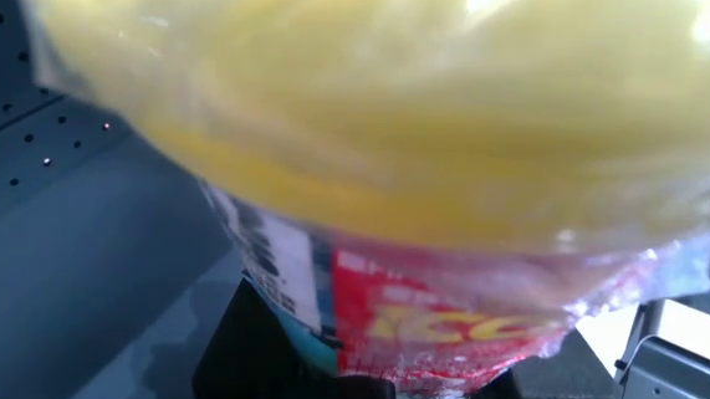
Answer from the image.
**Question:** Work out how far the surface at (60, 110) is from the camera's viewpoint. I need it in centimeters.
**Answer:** 28.2 cm.

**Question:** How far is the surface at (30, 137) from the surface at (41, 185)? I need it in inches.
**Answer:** 1.4 in.

